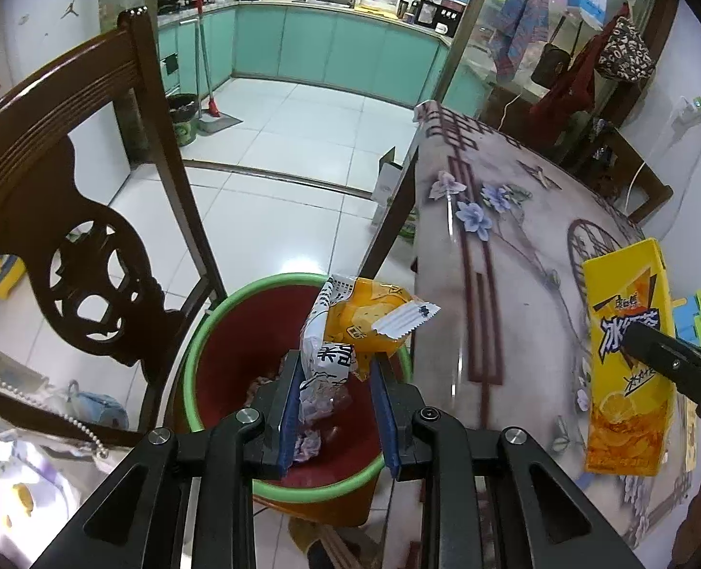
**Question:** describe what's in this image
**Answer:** A gripper holds a crumpled wrapper over a green-rimmed red bin between a carved wooden chair and a table with a floral cover, with a tiled kitchen behind.

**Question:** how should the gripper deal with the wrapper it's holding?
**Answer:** Keep it over the bin and open the jaws to let it drop in.

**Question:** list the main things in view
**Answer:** gripper, wrapper, bin, wooden chair, covered table, yellow packet, green cabinets, broom, hanging bags

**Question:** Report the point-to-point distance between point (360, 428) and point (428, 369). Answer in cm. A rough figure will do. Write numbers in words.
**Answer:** Twenty centimetres.

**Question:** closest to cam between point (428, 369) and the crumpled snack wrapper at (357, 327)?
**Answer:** The crumpled snack wrapper at (357, 327).

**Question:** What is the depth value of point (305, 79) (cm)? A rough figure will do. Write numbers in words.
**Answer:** Two hundred ten centimetres.

